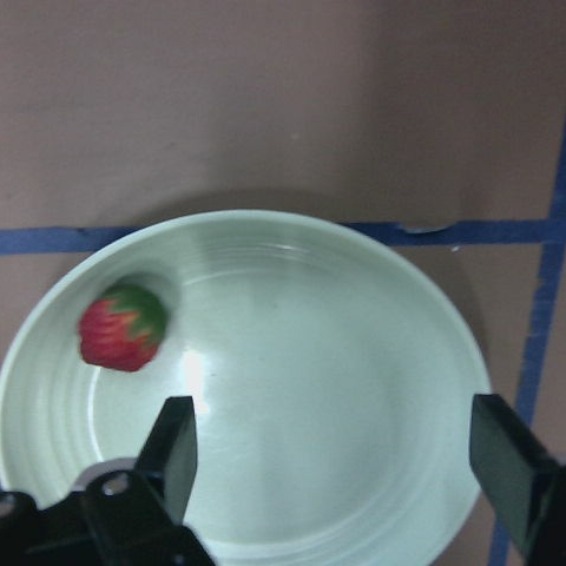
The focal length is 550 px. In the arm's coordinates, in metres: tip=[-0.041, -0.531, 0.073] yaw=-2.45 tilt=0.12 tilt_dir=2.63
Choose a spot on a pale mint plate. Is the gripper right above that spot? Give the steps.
Pale mint plate: pixel (329, 368)
Going straight down, the gripper lands at: (318, 324)
Error right in the picture ≈ 0.005 m
Error up in the picture ≈ -0.021 m
Picture right, in the arm's axes = (cos(yaw), sin(yaw)) = (cos(-2.45), sin(-2.45)) = (-0.770, -0.638)
Picture up, in the arm's axes = (-sin(yaw), cos(yaw)) = (0.638, -0.770)
Move = error right × picture right + error up × picture up = 0.005 × (-0.770, -0.638) + (-0.021) × (0.638, -0.770) = (-0.017, 0.013) m
Goal = tip + move = (-0.041, -0.531) + (-0.017, 0.013) = (-0.058, -0.518) m
Distance to move = √((-0.017)² + 0.013²) = 0.021 m
Lined up (within 0.02 m)? 0.021 ≥ 0.02, so no
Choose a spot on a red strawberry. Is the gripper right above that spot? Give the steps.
Red strawberry: pixel (123, 327)
Going straight down, the gripper lands at: (318, 324)
Error right in the picture ≈ -0.072 m
Error up in the picture ≈ 0.009 m
Picture right, in the arm's axes = (cos(yaw), sin(yaw)) = (cos(-2.45), sin(-2.45)) = (-0.770, -0.638)
Picture up, in the arm's axes = (-sin(yaw), cos(yaw)) = (0.638, -0.770)
Move = error right × picture right + error up × picture up = -0.072 × (-0.770, -0.638) + 0.009 × (0.638, -0.770) = (0.061, 0.039) m
Goal = tip + move = (-0.041, -0.531) + (0.061, 0.039) = (0.020, -0.492) m
Distance to move = √(0.061² + 0.039²) = 0.072 m
Lined up (within 0.02 m)? 0.072 ≥ 0.02, so no
